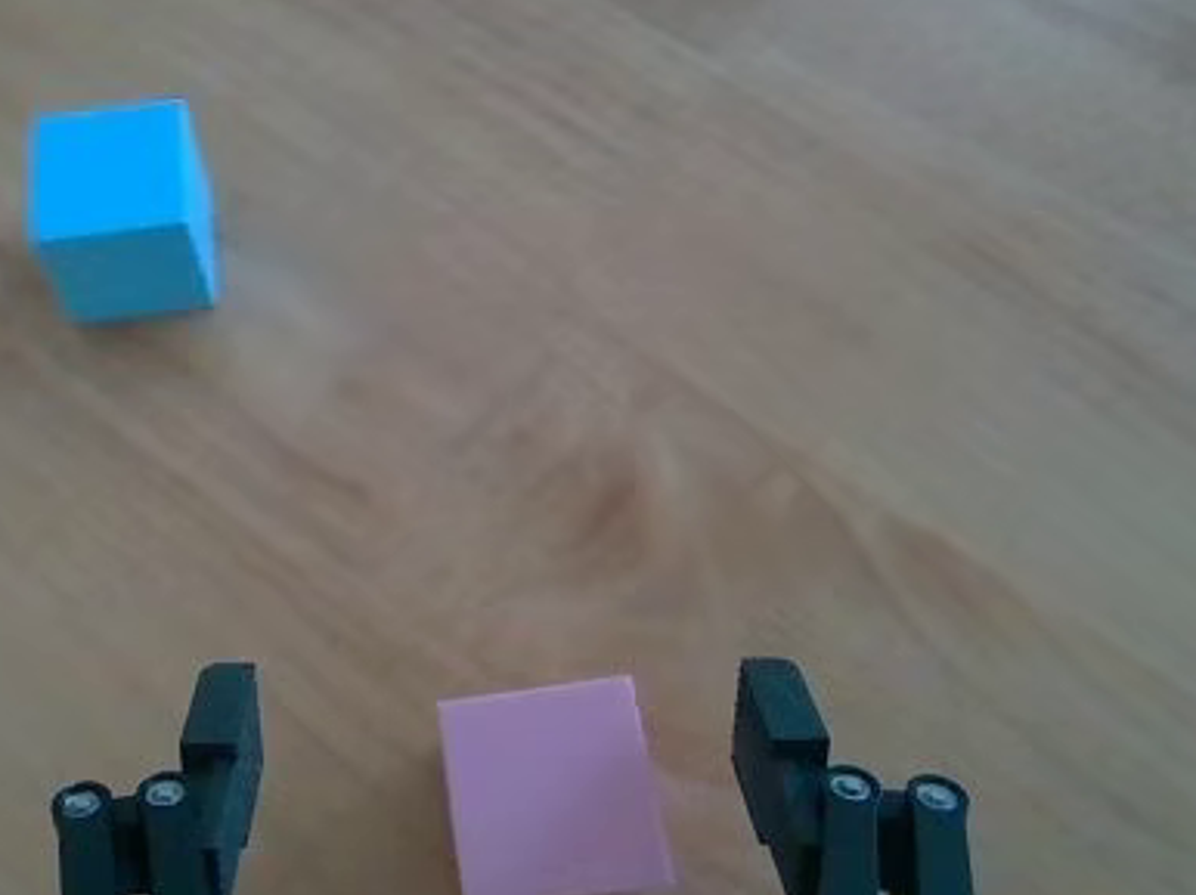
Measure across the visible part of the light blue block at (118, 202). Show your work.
True size: about 4.1 cm
Edge pixels: (108, 110), (132, 316)
Size in pixels = sqrt((132 - 108)^2 + (316 - 110)^2) = 207 px
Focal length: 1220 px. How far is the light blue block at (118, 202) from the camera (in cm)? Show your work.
Distance = focal length * true size / size in pixels = 1220 * 4.1 / 207 = 24.2 cm
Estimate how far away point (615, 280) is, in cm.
25.1
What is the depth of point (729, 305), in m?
0.248
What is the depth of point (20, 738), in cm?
20.9
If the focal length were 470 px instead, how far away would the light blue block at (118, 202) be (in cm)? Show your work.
Distance = focal length * true size / size in pixels = 470 * 4.1 / 207 = 9.3 cm
